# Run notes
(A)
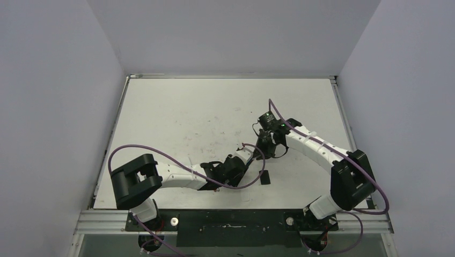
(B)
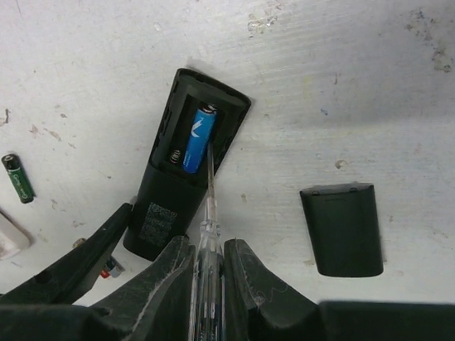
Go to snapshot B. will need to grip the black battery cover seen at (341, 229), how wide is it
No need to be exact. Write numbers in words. Four centimetres.
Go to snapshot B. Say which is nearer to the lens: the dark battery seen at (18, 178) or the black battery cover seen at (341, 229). The black battery cover.
